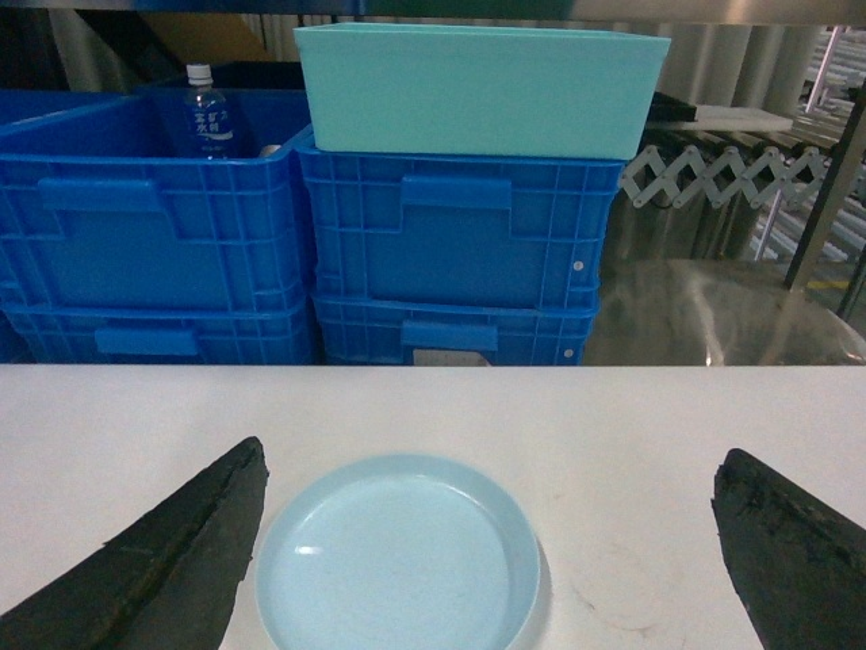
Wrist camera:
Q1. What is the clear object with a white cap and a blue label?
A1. A plastic drink bottle

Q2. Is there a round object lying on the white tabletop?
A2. Yes, there is.

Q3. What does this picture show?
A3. A pale blue plate sits on a white table between two dark gripper fingers, with blue crates, a mint-green bin, a bottle and metal equipment behind it.

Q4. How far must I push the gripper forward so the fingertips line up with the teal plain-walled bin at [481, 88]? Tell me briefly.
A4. Still 17.0 inches.

